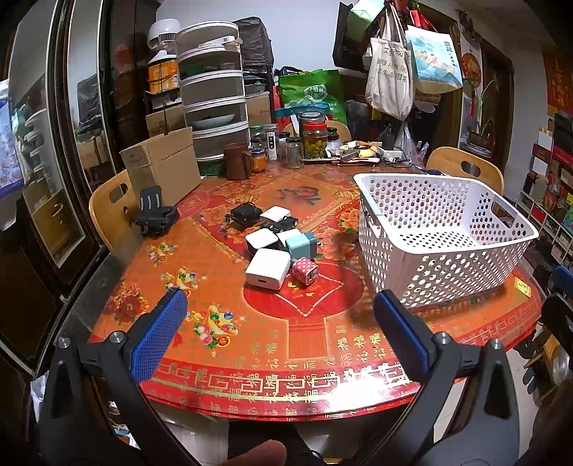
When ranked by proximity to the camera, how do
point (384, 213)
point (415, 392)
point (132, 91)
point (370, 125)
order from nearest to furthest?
point (415, 392)
point (384, 213)
point (132, 91)
point (370, 125)

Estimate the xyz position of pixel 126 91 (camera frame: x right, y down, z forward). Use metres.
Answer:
(-0.876, -0.763, 0.844)

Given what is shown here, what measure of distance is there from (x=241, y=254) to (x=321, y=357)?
9.27 inches

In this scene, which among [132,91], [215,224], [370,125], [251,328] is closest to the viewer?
[251,328]

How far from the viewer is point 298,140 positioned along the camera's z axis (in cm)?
71.6

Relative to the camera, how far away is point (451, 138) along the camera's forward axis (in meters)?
1.390

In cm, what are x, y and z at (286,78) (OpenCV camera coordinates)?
(3.9, -89.9, 112.8)

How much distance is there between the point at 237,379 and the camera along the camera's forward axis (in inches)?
8.08

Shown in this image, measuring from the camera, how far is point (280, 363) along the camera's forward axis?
8.74 inches

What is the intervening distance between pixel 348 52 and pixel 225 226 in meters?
1.080

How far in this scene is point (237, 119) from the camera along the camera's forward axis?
2.438ft

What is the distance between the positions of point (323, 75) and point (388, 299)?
4.405 feet

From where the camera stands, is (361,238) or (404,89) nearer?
(361,238)

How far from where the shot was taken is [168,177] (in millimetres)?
549

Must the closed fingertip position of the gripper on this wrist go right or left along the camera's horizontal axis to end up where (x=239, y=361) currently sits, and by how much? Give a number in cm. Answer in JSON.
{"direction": "left", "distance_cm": 4.9}

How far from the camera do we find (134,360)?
55mm

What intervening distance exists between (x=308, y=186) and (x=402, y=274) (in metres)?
0.456

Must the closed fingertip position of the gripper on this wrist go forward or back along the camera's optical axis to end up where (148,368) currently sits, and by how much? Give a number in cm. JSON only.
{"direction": "back", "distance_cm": 6.9}

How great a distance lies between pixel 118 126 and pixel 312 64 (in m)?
1.321

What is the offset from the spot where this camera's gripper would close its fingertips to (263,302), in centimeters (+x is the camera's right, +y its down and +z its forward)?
(-2.5, 7.5, 17.4)

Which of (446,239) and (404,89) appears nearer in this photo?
(446,239)

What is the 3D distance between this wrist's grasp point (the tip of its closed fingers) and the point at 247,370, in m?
0.164

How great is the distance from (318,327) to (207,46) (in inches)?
32.54

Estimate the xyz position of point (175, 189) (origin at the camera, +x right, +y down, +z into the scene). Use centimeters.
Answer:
(-30.6, -10.6, 58.5)

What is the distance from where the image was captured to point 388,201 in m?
0.378

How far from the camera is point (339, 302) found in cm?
29.1

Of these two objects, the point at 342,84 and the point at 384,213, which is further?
the point at 342,84
